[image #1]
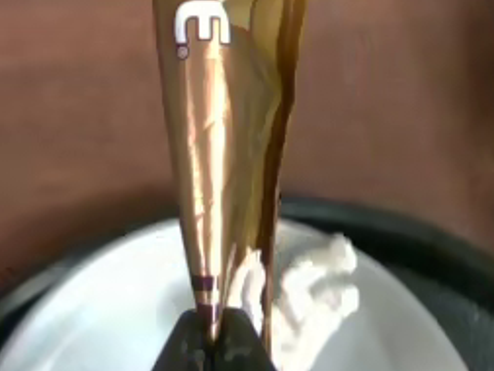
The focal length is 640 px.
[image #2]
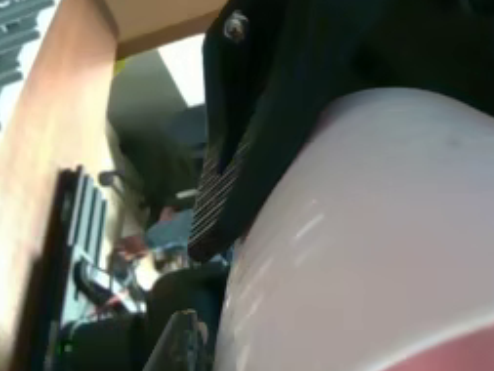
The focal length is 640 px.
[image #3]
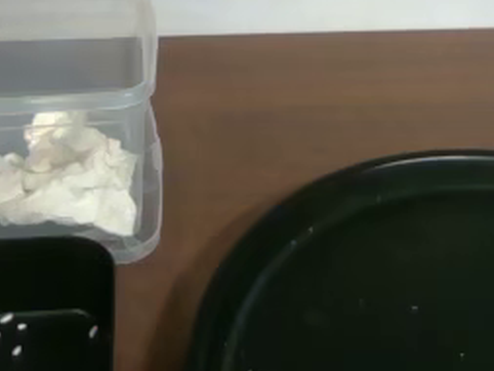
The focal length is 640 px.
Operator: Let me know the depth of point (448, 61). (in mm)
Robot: 589 millimeters.
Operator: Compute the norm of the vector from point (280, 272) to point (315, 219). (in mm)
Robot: 47 millimeters.
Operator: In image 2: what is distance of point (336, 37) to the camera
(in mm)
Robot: 107 millimeters.
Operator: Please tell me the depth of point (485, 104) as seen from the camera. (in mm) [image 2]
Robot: 128 millimeters.
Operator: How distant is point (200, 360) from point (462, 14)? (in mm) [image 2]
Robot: 85 millimeters.
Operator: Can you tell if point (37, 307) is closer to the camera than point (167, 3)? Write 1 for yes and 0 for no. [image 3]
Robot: 1
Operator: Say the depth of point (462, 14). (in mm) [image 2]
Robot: 123 millimeters.
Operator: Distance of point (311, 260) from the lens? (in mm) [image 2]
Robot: 74 millimeters.
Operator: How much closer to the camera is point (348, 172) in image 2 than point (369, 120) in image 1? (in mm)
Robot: 232 millimeters.
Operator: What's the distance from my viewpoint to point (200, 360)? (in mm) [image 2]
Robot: 80 millimeters.
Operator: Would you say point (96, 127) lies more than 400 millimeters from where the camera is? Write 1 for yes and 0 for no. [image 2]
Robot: 1
